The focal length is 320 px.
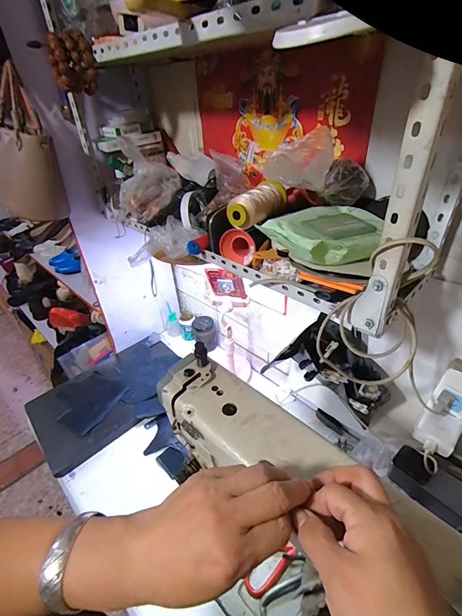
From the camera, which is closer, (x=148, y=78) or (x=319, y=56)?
(x=319, y=56)

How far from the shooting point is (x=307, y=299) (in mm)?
432

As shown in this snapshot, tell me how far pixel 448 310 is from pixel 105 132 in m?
0.773

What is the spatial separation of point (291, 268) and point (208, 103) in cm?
41.1

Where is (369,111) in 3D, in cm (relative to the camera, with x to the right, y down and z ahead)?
(19.2, -27.2, 44.9)

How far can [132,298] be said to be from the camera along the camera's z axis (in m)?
0.989

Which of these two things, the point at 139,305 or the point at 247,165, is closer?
the point at 247,165

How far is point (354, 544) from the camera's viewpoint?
0.607ft

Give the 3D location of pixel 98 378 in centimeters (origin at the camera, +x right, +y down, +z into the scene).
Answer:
(-37.8, 20.3, 92.9)

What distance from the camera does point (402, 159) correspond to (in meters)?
0.280

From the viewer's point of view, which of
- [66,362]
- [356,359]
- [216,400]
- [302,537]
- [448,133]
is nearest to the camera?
[302,537]

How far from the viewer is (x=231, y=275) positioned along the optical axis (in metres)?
0.700

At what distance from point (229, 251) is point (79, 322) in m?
0.776

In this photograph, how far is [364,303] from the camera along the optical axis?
0.375 meters

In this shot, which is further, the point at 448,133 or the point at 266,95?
the point at 266,95

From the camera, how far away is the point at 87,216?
0.790 m

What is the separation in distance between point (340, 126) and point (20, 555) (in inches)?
23.66

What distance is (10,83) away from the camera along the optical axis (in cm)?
58.4

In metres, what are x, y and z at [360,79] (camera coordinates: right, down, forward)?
(0.177, -0.311, 0.443)

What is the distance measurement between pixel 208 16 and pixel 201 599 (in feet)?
1.695

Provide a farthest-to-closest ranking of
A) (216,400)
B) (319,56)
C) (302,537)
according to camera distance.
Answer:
(319,56)
(216,400)
(302,537)

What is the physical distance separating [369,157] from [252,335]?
21.21 inches

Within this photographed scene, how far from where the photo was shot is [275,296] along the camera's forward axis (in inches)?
29.38
